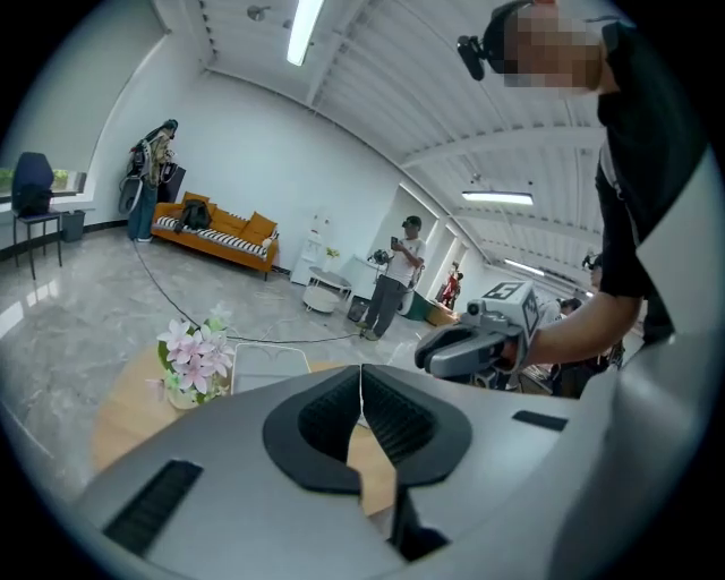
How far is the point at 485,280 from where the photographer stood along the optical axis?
213.58 inches

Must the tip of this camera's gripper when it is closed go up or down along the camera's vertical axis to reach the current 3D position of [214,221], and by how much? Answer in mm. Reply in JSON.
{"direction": "up", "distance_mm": 963}

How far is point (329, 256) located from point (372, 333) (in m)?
1.180

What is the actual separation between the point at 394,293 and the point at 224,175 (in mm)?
3117

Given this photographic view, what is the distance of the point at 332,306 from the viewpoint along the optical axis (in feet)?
7.246

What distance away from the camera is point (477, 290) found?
18.354 feet

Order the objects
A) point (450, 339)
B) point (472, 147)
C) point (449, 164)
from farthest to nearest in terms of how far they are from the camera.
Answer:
point (449, 164), point (472, 147), point (450, 339)

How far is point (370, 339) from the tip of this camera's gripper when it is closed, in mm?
2097

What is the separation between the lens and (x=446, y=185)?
315.8 centimetres

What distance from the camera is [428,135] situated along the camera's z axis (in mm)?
2022

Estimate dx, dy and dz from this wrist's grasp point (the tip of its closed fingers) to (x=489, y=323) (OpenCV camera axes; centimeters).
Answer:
(15.2, -0.4, 7.0)

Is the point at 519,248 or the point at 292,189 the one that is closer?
the point at 292,189

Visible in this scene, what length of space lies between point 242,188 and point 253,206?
340mm

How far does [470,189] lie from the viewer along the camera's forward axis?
2.843 metres

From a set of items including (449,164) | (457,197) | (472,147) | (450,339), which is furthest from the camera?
(457,197)

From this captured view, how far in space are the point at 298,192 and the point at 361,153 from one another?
1.396 m

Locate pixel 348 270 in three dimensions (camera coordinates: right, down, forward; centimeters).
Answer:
(-25.7, -28.4, 343.5)

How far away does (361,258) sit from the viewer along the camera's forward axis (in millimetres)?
3221

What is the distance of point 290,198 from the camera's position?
2543 millimetres

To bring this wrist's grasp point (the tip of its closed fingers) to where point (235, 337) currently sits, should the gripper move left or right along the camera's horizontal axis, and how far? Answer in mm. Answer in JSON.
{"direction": "left", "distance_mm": 977}

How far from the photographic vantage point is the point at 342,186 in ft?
9.250

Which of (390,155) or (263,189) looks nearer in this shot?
(263,189)

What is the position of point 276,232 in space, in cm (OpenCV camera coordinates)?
(-137.9, -84.4, 258.1)

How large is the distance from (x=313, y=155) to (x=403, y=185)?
196.2 cm

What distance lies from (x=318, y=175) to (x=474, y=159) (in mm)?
2536

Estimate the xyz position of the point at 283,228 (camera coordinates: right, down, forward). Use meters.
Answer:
(-1.297, -0.941, 2.657)
